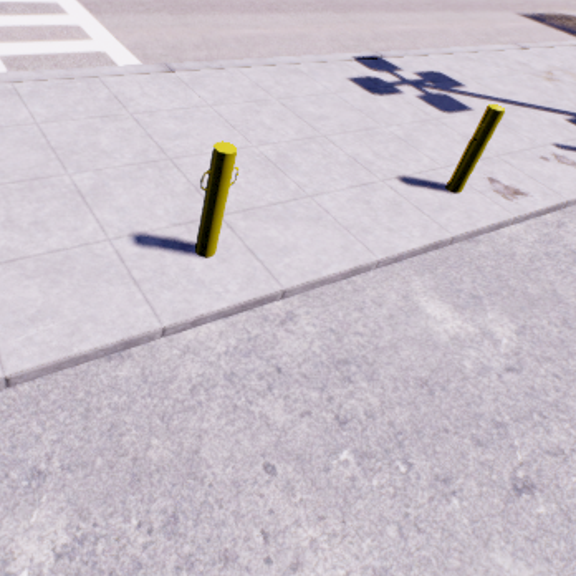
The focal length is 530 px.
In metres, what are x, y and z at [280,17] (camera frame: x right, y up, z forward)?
(-0.24, 6.77, 12.94)

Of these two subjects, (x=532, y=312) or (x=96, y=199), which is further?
(x=532, y=312)

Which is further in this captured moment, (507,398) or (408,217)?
(408,217)

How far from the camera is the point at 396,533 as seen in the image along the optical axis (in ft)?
12.8

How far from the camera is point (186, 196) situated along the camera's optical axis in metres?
5.92

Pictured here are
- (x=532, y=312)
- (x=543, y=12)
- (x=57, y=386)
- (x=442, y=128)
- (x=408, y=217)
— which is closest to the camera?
(x=57, y=386)

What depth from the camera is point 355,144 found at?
7.90 meters

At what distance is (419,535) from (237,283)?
249 centimetres

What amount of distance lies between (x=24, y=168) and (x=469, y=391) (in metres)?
5.10

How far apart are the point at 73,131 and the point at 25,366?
3.73 m

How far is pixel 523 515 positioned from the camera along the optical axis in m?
4.29

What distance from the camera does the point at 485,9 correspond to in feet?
60.3

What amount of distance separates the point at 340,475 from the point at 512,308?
121 inches

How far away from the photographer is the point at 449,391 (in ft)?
16.4

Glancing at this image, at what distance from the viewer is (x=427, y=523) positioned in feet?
13.2

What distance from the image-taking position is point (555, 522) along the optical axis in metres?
4.32

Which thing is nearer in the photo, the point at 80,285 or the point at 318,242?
the point at 80,285

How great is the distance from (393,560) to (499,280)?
12.2 feet

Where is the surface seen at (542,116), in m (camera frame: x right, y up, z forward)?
(4.63, 3.24, 10.55)

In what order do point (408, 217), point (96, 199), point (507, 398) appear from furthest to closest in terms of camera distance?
point (408, 217) > point (96, 199) > point (507, 398)

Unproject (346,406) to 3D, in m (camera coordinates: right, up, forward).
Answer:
(0.44, -0.96, 4.56)

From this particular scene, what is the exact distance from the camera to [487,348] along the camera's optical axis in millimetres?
5547

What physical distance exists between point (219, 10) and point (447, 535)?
12174mm
